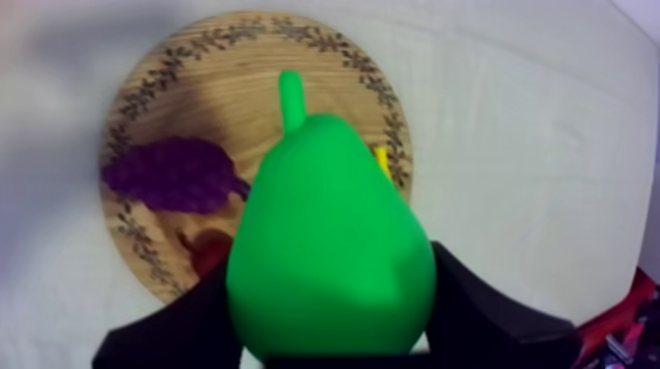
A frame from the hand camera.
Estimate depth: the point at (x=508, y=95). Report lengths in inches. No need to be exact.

around 20in

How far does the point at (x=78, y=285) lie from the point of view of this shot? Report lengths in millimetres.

around 319mm

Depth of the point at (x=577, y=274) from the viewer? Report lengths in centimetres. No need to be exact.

around 64cm

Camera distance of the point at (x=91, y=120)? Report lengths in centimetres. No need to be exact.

around 31cm

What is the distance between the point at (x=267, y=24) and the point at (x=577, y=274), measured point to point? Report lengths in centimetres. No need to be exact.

around 73cm

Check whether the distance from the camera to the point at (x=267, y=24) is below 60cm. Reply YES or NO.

YES

